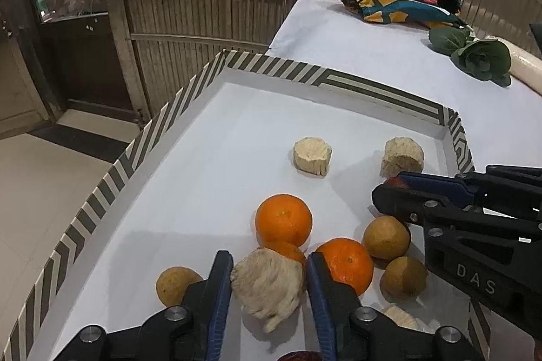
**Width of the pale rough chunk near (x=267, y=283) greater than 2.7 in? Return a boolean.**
False

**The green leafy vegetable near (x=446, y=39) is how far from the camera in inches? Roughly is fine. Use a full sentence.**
The green leafy vegetable near (x=446, y=39) lies at roughly 14 in from the camera.

